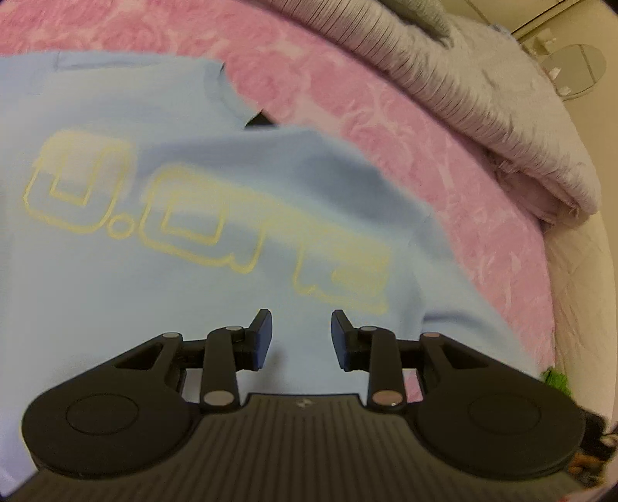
Which one is closer to the lens, the pink bedcover at [444, 185] or the spot at pixel [436, 374], in this image? The spot at pixel [436, 374].
Estimate how far the spot at pixel [141, 273] lies from the pink bedcover at [444, 185] in the physical scene. [cm] About 48.5cm.
What is the distance between the camera and the grey-lilac ribbed blanket at [483, 97] (cm)? About 47.8cm.
Which is closest to the camera between the spot at pixel [157, 41] and the light blue T-shirt at [162, 247]? The light blue T-shirt at [162, 247].
